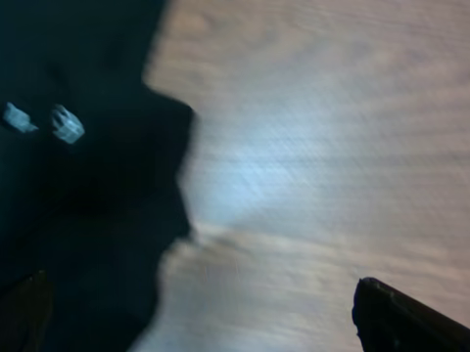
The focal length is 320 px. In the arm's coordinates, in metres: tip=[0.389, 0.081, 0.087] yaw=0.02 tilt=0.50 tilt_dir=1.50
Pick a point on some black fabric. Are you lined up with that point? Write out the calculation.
Black fabric: pixel (15, 203)
Spot straight below the gripper: (195, 239)
Error right in the image ≈ -0.099 m
Error up in the image ≈ 0.022 m
Image right, in the arm's axes = (cos(yaw), sin(yaw)) = (cos(0.02), sin(0.02)) = (1.000, 0.020)
Image up, in the arm's axes = (-sin(yaw), cos(yaw)) = (-0.020, 1.000)
Move = error right · image right + error up · image up = -0.099 · (1.000, 0.020) + 0.022 · (-0.020, 1.000) = (-0.099, 0.020) m
Target = tip + move = (0.389, 0.081) + (-0.099, 0.020) = (0.290, 0.101) m
Distance to move = √((-0.099)² + 0.020²) = 0.101 m
Lined up (within 0.02 m)? 0.101 ≥ 0.02, so no
